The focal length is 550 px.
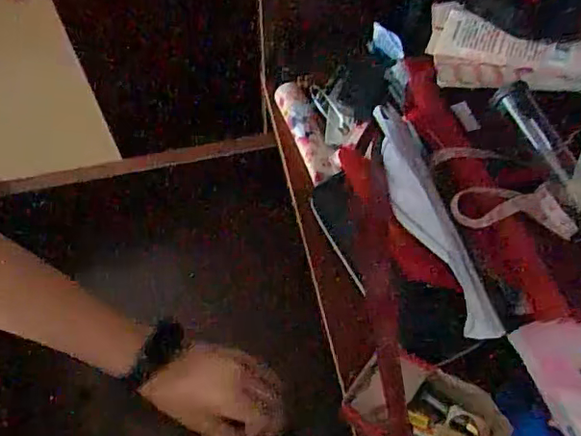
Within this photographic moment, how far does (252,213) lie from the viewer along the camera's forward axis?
547mm

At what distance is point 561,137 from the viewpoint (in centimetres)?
33.5

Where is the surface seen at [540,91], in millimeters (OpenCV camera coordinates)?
(162, -82, 355)

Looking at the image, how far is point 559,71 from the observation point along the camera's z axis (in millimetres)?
350

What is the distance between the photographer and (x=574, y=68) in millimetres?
346

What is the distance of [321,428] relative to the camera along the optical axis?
1.449ft

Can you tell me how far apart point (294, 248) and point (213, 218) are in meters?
0.088

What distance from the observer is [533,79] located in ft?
1.172

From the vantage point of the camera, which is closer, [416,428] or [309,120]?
[416,428]

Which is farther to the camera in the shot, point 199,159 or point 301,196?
point 199,159

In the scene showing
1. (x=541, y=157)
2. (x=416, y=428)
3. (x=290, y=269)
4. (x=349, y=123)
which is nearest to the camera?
(x=541, y=157)

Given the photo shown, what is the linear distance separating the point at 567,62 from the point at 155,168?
0.382 meters

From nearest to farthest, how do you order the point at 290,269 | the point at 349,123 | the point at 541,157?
the point at 541,157
the point at 349,123
the point at 290,269

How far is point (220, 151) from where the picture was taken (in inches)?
22.16

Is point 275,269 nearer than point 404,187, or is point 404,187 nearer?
point 404,187

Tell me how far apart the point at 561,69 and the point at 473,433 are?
240mm

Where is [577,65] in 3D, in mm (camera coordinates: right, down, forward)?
(181, -96, 345)

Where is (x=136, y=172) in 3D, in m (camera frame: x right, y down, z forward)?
(-0.156, -0.046, 0.558)

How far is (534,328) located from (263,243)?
0.882ft

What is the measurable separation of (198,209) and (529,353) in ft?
1.093

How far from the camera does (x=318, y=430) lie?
0.441m

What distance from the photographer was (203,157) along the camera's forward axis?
56.2cm
